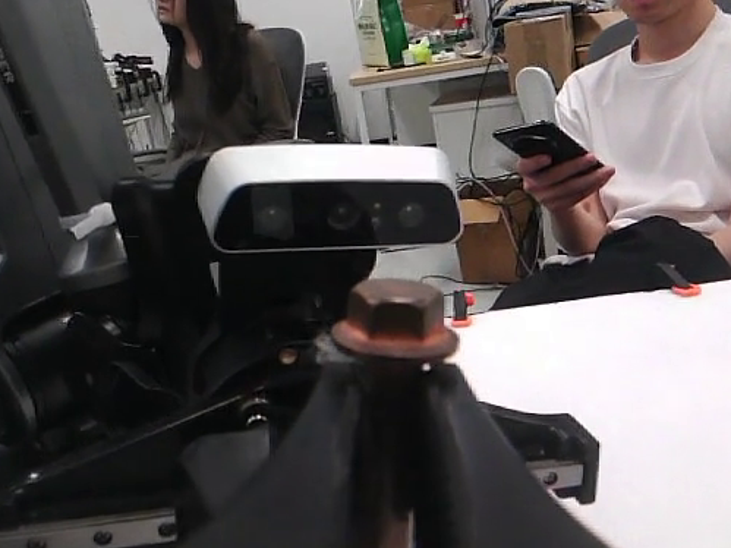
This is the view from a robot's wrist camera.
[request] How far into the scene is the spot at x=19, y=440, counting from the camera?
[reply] About 0.357 m.
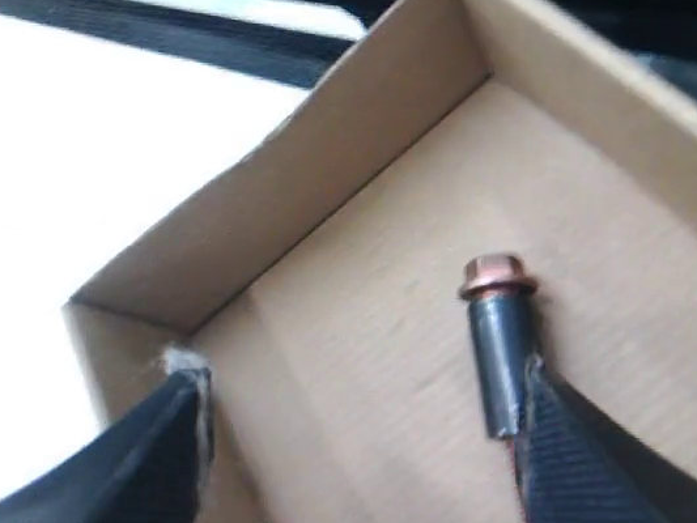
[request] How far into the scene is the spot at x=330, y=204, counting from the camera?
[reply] About 0.228 m.
